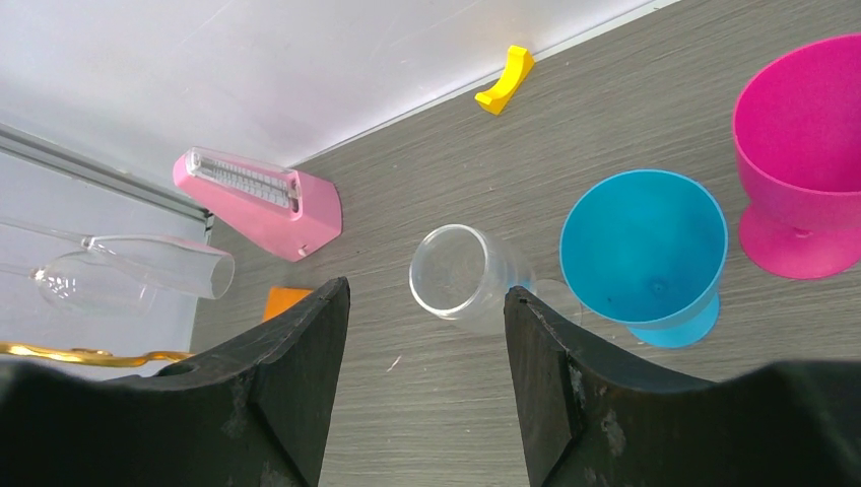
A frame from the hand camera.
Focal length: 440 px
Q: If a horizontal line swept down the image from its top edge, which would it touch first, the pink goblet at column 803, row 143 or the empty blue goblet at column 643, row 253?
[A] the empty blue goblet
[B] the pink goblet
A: [B] the pink goblet
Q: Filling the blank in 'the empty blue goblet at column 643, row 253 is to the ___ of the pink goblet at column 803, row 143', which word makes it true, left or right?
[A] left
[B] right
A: [A] left
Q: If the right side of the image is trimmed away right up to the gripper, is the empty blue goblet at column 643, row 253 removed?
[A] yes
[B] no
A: [A] yes
